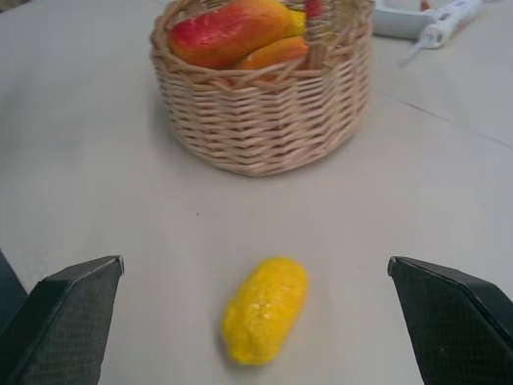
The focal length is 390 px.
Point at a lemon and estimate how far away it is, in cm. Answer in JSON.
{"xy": [265, 309], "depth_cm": 23.1}
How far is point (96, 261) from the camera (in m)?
0.094
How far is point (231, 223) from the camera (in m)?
0.328
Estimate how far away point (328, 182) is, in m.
0.342
